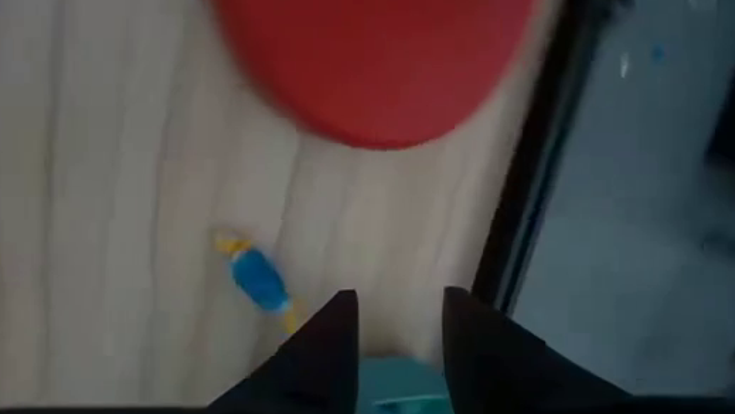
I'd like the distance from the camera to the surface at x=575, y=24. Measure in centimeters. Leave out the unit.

25.1

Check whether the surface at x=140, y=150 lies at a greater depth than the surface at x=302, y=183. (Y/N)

N

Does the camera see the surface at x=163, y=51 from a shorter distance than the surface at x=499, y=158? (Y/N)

Y

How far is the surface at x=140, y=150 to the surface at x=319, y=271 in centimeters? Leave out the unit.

10.0

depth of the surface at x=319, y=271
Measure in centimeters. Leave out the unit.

23.0

